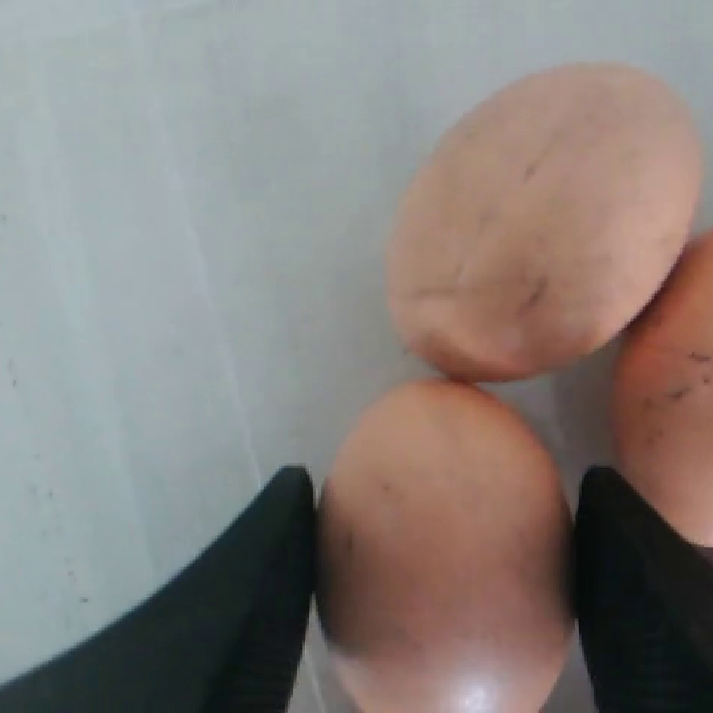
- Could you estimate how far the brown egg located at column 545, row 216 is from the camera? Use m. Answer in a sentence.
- From the viewpoint of this photo, the brown egg located at column 545, row 216 is 0.096m away.
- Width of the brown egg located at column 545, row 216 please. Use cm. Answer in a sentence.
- The estimated width of the brown egg located at column 545, row 216 is 3.8cm.
